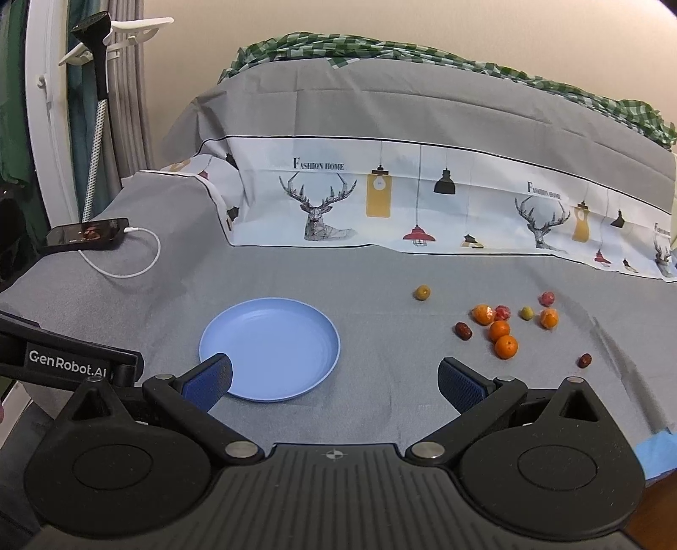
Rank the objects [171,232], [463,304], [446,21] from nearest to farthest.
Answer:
[171,232]
[463,304]
[446,21]

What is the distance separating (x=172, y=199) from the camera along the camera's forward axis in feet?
1.72

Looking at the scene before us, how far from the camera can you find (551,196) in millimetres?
696

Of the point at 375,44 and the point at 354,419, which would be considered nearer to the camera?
the point at 354,419

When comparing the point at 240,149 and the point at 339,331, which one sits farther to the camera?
the point at 240,149

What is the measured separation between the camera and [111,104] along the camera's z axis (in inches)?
24.23

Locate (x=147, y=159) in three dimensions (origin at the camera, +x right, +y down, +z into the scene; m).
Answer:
(-0.702, -0.461, 0.955)

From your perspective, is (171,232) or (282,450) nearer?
(282,450)

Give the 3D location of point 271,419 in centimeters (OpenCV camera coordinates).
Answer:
(-7.8, 16.5, 35.4)

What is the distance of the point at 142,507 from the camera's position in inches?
1.37

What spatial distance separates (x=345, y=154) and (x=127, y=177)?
695 millimetres

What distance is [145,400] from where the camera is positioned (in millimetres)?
75

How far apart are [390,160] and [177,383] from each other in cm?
74.4

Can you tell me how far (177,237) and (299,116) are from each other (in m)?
0.44

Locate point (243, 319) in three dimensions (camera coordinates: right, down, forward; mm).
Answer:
(-147, 56, 483)

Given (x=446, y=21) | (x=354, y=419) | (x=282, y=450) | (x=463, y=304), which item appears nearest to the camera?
(x=282, y=450)

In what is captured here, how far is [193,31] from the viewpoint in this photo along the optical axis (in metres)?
0.71

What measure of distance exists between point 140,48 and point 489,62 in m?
1.16

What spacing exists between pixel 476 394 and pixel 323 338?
37.5 cm

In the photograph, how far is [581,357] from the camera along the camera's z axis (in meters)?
0.42

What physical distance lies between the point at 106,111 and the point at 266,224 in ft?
1.95

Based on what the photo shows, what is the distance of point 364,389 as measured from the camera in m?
0.40

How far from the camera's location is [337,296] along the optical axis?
1.843 feet
